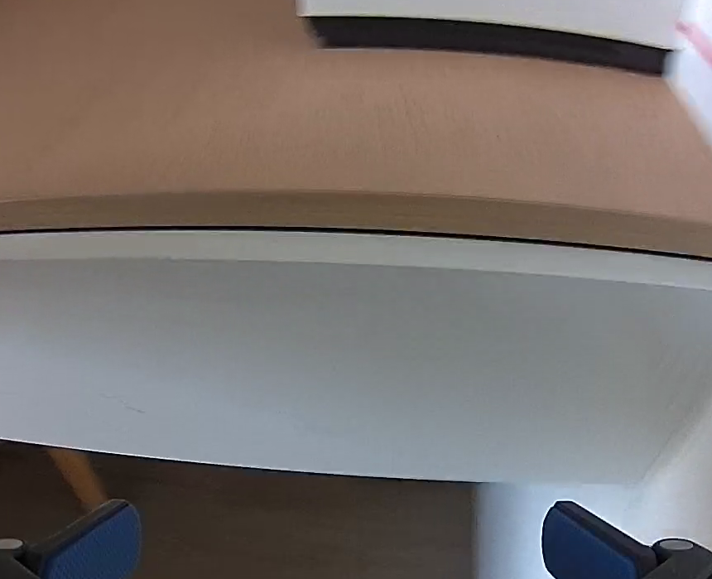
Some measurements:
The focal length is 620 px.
* **measured depth of pixel (x=525, y=288) (millimeters):** 260
* **Euclidean pixel (x=702, y=124)–pixel (x=607, y=273) (millimeters):** 102
* **depth reading for pixel (x=251, y=63) (millimeters):** 351
